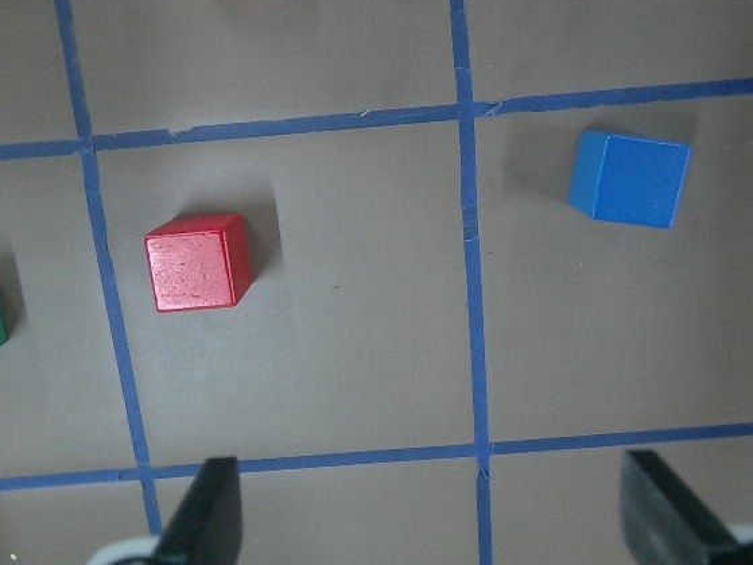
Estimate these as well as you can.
Approaching the blue block @ (627,180) to sweep it apart from the red block @ (198,254): come at it from the right or left, in camera terms? Left
The red block @ (198,254) should sit in the middle of the final image. Trimming is not allowed, only adding canvas: which side, right or left? Left
Suppose the picture is rotated 270 degrees counterclockwise. Is the blue block @ (627,180) then in the bottom or top half? Bottom
